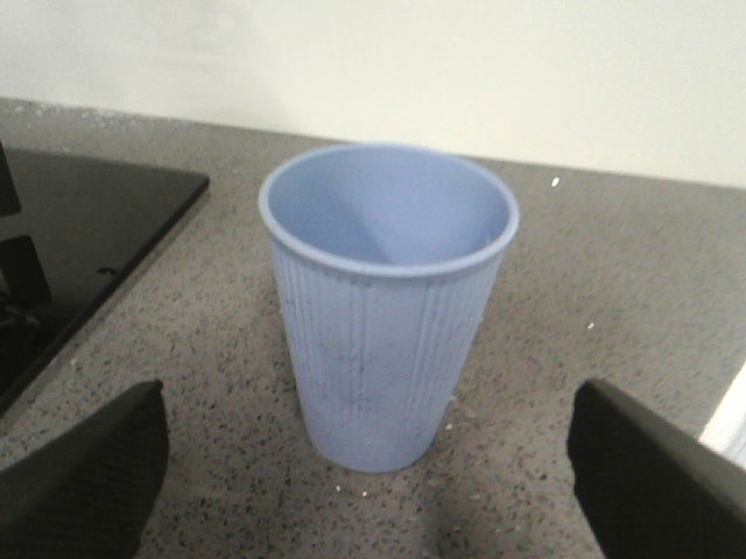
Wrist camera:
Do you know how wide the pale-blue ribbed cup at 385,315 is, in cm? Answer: roughly 7.0 cm
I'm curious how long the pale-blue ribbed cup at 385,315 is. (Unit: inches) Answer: Maybe 4.4 in.
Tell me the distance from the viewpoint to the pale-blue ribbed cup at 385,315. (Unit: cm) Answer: About 15.7 cm.
